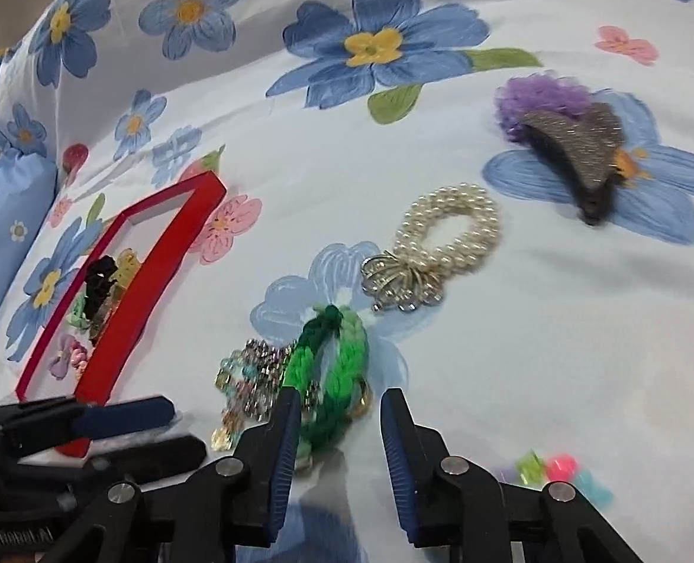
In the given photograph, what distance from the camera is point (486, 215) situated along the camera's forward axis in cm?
18.9

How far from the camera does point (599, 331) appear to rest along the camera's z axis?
0.435 feet

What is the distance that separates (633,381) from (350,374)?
4.99 inches

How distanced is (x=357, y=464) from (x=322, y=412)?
0.027 m

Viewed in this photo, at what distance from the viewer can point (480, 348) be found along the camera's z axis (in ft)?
0.503

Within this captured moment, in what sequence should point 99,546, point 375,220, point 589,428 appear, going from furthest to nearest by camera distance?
point 375,220
point 589,428
point 99,546

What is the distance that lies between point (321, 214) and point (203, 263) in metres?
0.109

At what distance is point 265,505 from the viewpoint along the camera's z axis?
66 mm

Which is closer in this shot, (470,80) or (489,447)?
(489,447)

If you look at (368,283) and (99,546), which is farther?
(368,283)

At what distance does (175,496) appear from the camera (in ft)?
0.208

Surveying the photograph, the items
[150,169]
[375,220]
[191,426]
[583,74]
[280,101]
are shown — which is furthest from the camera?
[150,169]

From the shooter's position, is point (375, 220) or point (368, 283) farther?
point (375, 220)

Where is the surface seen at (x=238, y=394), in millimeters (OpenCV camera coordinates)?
(-60, 62, 188)

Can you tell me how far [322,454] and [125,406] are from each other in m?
0.113

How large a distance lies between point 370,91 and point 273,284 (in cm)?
24.0

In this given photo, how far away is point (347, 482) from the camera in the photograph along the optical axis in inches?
5.21

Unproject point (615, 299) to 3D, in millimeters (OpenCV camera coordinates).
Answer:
(125, 6, 136)

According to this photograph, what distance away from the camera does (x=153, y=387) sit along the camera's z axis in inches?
8.54

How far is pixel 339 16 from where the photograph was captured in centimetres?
41.2

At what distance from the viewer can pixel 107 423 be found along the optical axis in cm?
15.6

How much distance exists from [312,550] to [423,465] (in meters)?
0.067

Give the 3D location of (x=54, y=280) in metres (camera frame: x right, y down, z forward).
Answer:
(-0.472, -0.010, 0.452)
